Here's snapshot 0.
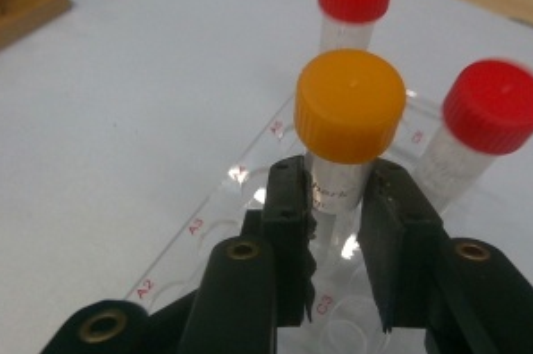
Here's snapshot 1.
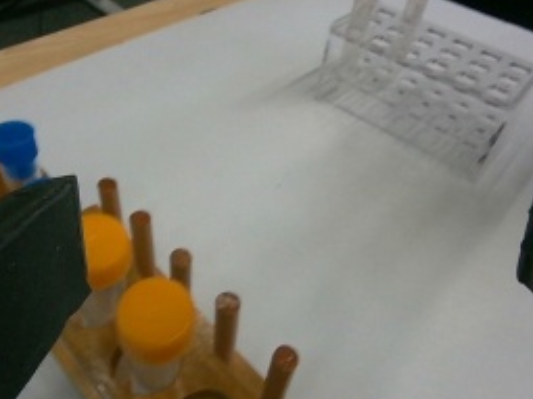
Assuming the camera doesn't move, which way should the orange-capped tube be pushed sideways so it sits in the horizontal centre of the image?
right
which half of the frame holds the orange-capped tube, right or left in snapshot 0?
right
